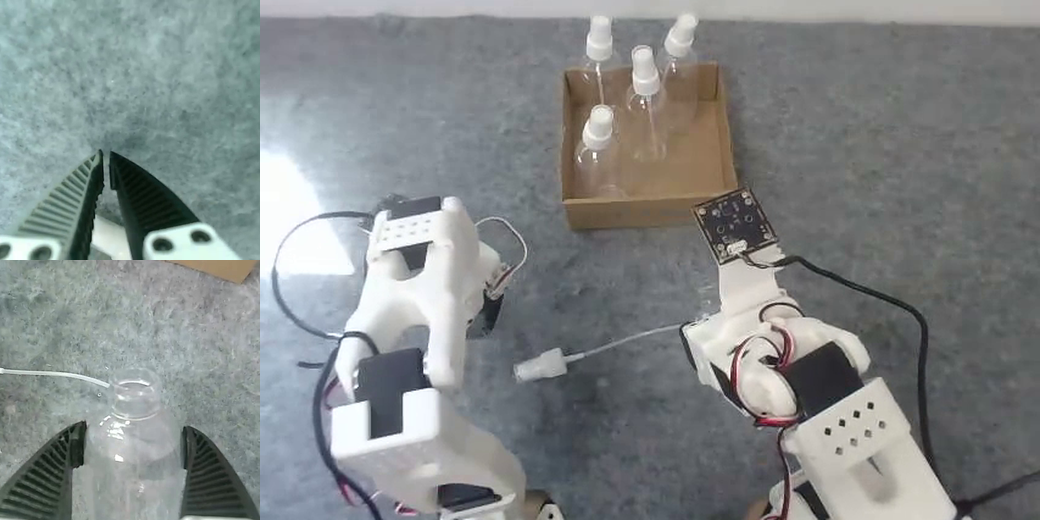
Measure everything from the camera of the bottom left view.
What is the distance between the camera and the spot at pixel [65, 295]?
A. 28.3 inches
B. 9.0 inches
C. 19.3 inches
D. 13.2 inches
B
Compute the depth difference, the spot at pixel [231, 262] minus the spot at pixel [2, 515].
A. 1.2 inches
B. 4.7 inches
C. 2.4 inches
B
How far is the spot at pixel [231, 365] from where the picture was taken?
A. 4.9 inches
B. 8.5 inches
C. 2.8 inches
B
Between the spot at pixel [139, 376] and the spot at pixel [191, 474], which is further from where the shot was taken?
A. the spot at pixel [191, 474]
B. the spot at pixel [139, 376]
B
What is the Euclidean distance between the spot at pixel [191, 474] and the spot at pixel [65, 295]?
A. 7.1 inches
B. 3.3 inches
A
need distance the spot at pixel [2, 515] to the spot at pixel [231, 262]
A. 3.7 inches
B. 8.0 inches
B
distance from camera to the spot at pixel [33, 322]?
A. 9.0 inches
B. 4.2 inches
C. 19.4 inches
A
